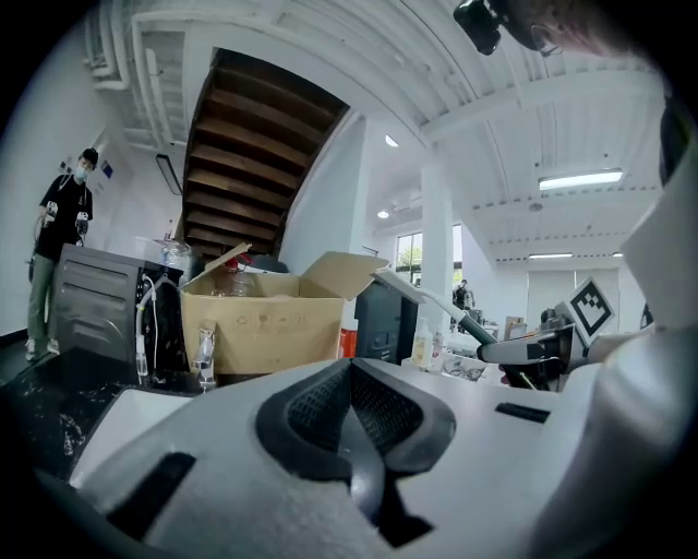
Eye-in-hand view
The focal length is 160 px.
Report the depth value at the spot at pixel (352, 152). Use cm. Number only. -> 116.8
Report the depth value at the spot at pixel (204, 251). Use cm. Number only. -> 190.8
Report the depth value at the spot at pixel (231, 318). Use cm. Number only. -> 40.3
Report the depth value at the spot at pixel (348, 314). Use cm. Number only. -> 93.1
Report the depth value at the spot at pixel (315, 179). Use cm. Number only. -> 180.5
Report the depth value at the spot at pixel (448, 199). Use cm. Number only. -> 144.4
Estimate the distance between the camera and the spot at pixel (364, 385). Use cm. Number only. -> 8.3
